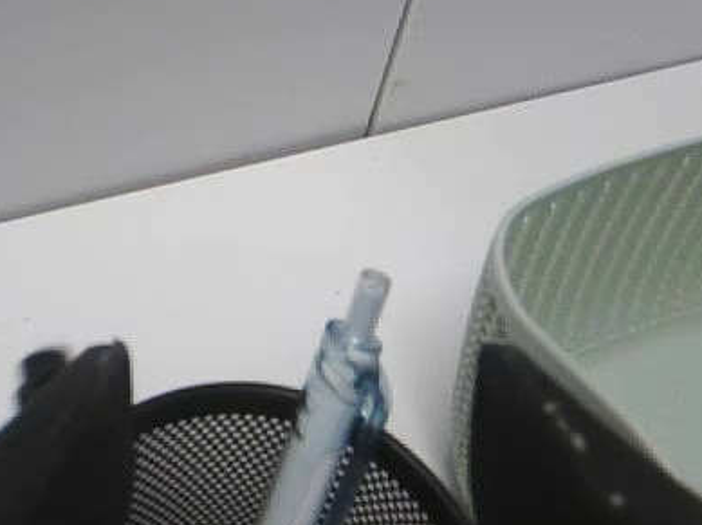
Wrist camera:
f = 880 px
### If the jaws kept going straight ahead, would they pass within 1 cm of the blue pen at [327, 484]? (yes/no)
No

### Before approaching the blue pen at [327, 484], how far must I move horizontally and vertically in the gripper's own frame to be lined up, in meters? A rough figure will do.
Move 0.01 m right and 0.03 m down.

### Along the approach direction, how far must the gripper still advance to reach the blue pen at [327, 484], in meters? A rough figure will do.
The blue pen at [327, 484]: 0.03 m.

